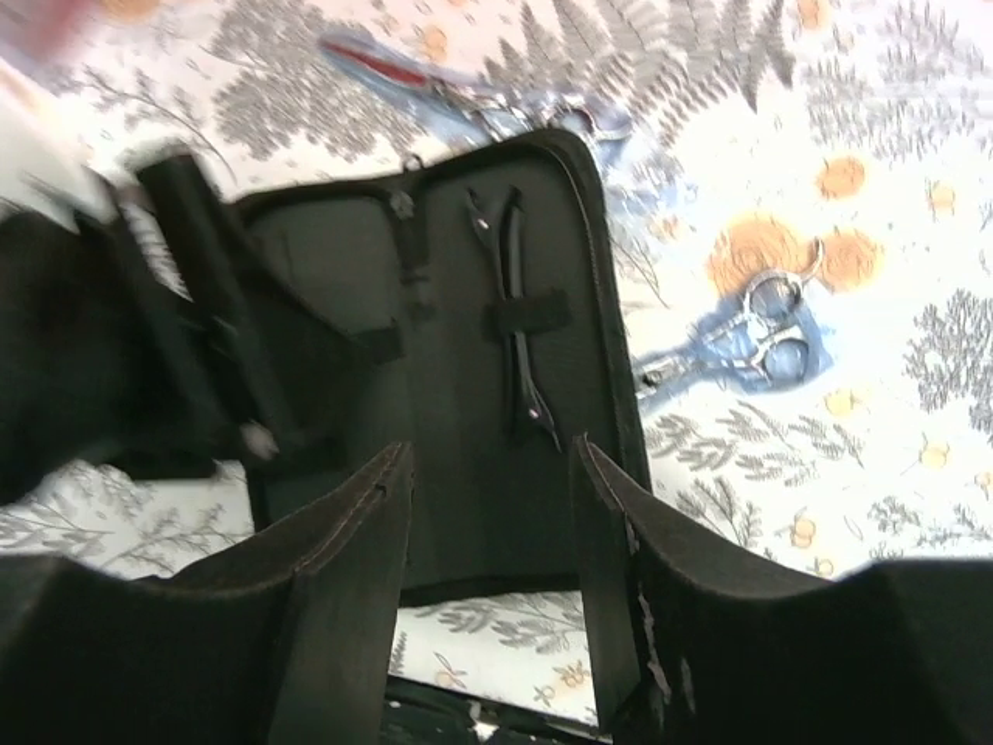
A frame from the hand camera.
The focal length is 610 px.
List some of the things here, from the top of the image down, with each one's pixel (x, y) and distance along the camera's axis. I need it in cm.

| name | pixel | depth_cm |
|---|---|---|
| silver scissors | [500, 114] | 30.5 |
| black tweezers | [498, 232] | 28.9 |
| black case | [396, 264] | 30.4 |
| silver scissors | [776, 354] | 28.6 |

